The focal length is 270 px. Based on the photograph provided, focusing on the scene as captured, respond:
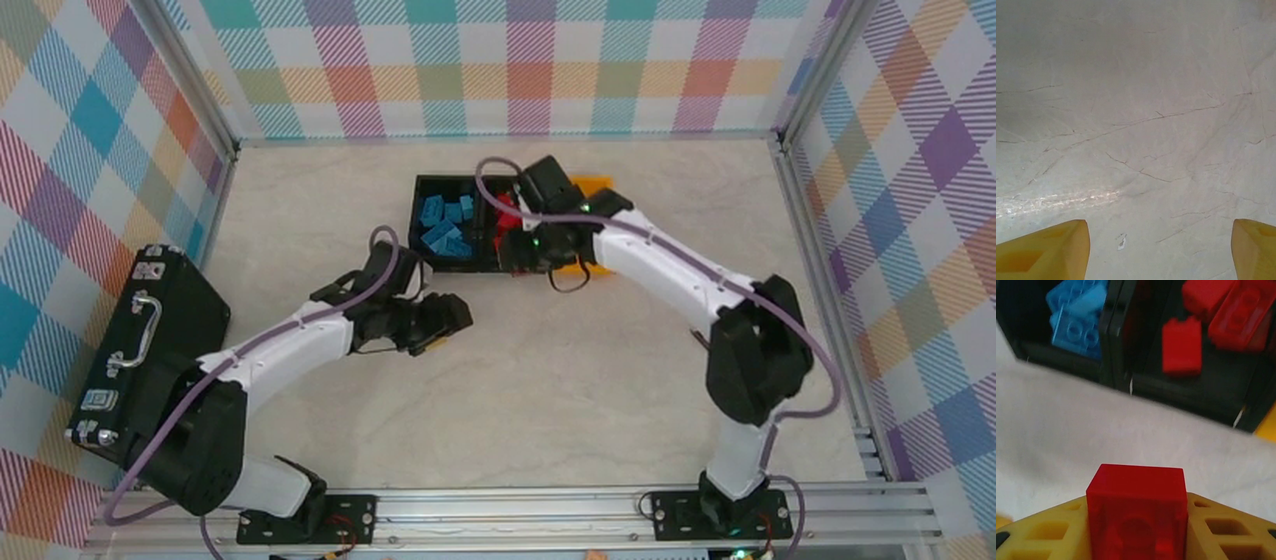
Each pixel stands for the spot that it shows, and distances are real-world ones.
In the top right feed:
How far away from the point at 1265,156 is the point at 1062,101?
0.214 metres

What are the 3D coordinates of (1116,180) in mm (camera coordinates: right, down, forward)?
(-12, 26, 172)

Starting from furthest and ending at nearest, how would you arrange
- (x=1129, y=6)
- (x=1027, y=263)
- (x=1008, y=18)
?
(x=1129, y=6), (x=1008, y=18), (x=1027, y=263)

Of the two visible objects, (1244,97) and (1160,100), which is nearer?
(1160,100)

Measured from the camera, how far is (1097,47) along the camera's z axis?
0.142 m

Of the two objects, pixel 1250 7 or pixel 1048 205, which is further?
pixel 1250 7

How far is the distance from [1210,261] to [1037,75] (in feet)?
0.756

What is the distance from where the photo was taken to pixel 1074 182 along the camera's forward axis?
15.6 cm

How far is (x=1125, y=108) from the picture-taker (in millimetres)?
161

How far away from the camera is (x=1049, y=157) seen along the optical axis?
0.144 meters

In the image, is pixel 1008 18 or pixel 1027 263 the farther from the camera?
pixel 1008 18

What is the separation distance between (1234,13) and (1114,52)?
0.105m

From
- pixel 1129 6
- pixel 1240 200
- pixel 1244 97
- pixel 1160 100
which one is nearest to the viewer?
pixel 1129 6

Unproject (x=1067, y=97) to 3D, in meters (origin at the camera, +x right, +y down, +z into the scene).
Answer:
(-0.035, -0.022, 0.140)

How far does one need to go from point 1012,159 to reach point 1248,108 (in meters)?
0.189

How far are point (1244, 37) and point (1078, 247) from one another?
19.3 cm

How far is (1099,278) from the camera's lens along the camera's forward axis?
18.6cm

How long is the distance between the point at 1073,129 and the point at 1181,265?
161 mm

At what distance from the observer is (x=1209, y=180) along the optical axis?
0.733 ft

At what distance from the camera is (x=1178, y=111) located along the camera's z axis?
18.4 cm

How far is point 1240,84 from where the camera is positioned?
21.3 centimetres

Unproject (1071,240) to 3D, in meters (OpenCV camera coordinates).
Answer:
(-0.018, 0.029, 0.079)

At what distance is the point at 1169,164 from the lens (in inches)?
7.59
